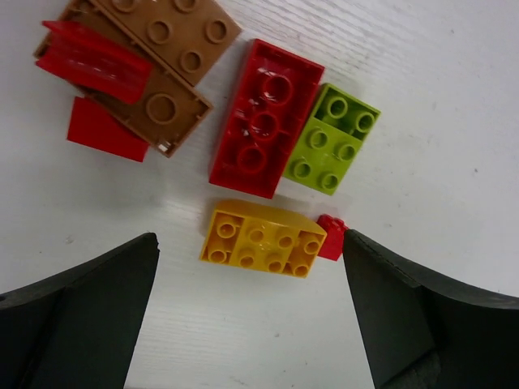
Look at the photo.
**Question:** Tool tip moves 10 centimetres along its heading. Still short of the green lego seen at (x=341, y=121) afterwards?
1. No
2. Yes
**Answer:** 1

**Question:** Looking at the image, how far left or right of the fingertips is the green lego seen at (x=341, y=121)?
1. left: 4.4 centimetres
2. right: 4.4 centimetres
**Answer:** 2

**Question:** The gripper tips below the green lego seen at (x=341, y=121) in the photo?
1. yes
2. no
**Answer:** 1

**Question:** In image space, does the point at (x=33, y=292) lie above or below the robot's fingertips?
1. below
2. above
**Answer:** 1

